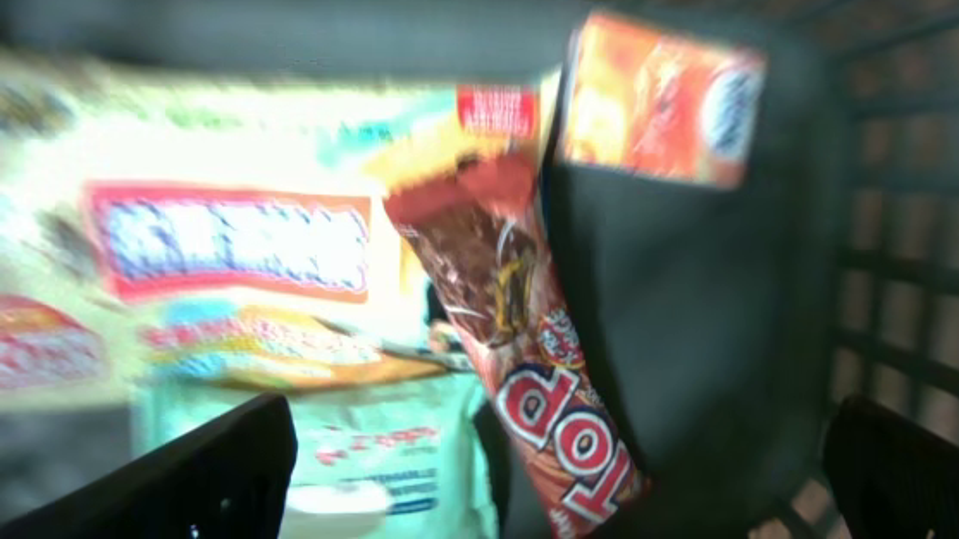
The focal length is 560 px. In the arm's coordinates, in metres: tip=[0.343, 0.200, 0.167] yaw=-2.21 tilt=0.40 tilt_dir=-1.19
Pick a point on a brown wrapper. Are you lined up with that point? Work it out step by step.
Brown wrapper: at (515, 348)
Where the gripper would land: (489, 294)
Gap right in the picture ≈ 0.010 m
Gap up in the picture ≈ -0.021 m
Picture right, in the arm's axes = (cos(yaw), sin(yaw)) = (cos(-2.21), sin(-2.21)) = (-0.597, -0.803)
Picture up, in the arm's axes = (-sin(yaw), cos(yaw)) = (0.803, -0.597)
Move = gap right × picture right + gap up × picture up = 0.010 × (-0.597, -0.803) + (-0.021) × (0.803, -0.597) = (-0.023, 0.005) m
Target = tip + move = (0.343, 0.200) + (-0.023, 0.005) = (0.320, 0.205) m
Length of the move = √((-0.023)² + 0.005²) = 0.024 m
Lined up (within 0.02 m)? 0.024 ≥ 0.02, so no
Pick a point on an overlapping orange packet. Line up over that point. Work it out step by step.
Overlapping orange packet: at (663, 92)
Where the gripper would land: (489, 294)
Gap right in the picture ≈ 0.076 m
Gap up in the picture ≈ 0.075 m
Picture right, in the arm's axes = (cos(yaw), sin(yaw)) = (cos(-2.21), sin(-2.21)) = (-0.597, -0.803)
Picture up, in the arm's axes = (-sin(yaw), cos(yaw)) = (0.803, -0.597)
Move = gap right × picture right + gap up × picture up = 0.076 × (-0.597, -0.803) + 0.075 × (0.803, -0.597) = (0.015, -0.106) m
Target = tip + move = (0.343, 0.200) + (0.015, -0.106) = (0.358, 0.094) m
Length of the move = √(0.015² + (-0.106)²) = 0.107 m
Lined up to begin with (within 0.02 m)? 0.107 ≥ 0.02, so no
